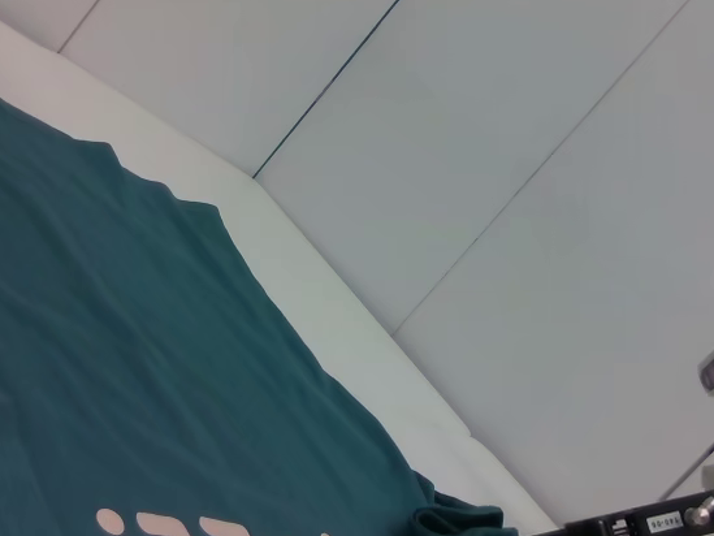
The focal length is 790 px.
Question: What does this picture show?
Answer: A tilted view of a large dark teal cloth against a pale, panelled surface, with part of a black device with a small label at the lower right.

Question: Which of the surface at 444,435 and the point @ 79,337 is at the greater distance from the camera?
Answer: surface at 444,435

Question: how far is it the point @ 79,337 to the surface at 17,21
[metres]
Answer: 0.633

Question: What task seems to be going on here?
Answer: Possibly handling or folding cloth

